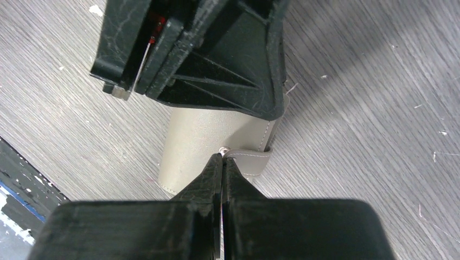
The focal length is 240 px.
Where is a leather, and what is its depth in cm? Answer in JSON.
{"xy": [205, 130], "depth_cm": 17.8}
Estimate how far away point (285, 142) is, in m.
0.18
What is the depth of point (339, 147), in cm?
17.4
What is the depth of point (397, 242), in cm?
19.6
